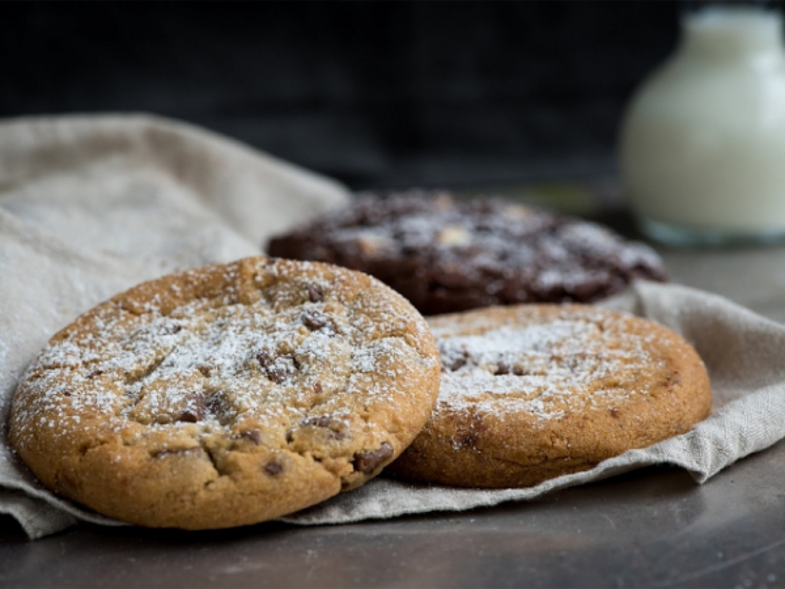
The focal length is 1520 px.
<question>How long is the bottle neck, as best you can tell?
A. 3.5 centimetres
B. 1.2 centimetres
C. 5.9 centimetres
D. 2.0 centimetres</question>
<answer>A</answer>
